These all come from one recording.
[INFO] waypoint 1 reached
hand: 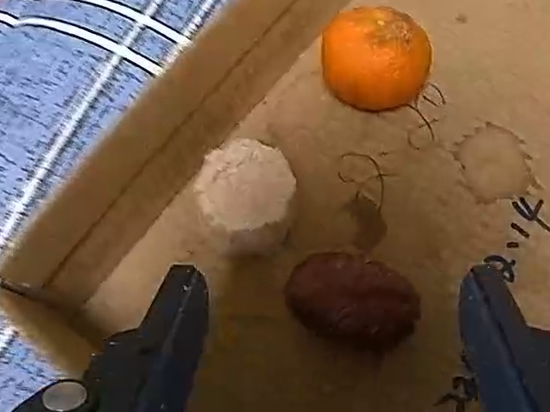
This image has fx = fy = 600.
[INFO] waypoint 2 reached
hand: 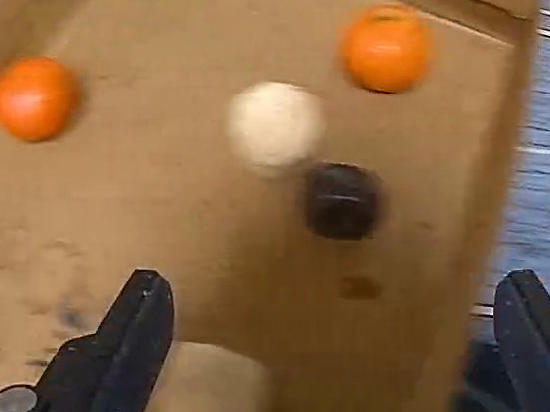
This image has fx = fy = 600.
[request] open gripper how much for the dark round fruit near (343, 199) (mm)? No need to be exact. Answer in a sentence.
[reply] The dark round fruit near (343, 199) is roughly 26 mm across.
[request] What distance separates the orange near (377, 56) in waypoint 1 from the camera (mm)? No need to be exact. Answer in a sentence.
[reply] The distance from the camera to the orange near (377, 56) in waypoint 1 is 166 mm.
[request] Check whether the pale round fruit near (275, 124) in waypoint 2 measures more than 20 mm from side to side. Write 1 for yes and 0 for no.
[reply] 1
